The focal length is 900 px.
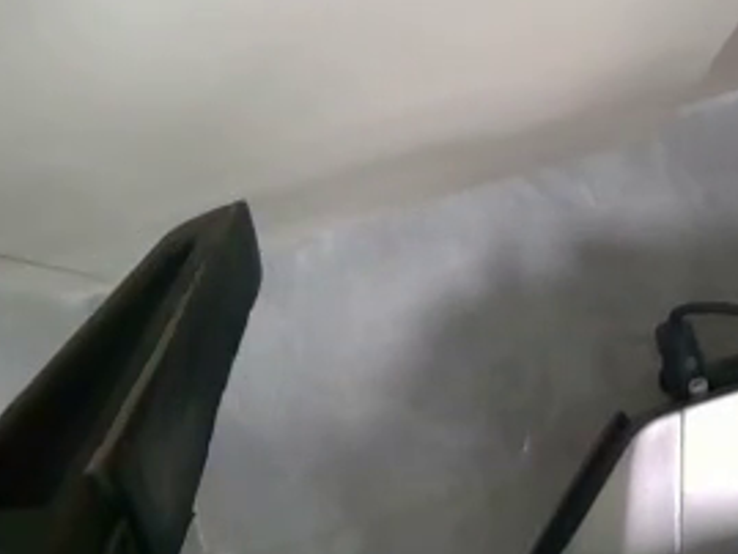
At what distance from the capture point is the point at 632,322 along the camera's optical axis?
2.333ft

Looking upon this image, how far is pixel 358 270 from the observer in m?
0.740

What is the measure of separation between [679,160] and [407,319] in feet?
0.855

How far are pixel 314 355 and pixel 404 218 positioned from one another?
133mm

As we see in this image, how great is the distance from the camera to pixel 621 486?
478 millimetres

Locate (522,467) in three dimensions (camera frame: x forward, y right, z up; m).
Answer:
(0.714, 0.125, -0.154)

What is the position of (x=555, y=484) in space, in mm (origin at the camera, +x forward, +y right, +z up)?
(710, 151, -168)

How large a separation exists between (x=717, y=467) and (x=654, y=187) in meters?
0.307

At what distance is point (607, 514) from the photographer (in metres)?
0.478

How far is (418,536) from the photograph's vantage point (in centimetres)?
72.2

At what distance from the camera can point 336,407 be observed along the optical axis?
0.736m

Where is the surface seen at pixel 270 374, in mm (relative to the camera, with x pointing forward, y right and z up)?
(743, -76, -78)

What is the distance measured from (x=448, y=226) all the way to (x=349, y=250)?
0.271 feet

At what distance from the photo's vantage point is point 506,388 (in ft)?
2.363

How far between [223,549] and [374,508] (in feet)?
0.402

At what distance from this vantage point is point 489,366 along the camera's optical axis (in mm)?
723

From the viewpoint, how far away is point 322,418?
0.736m
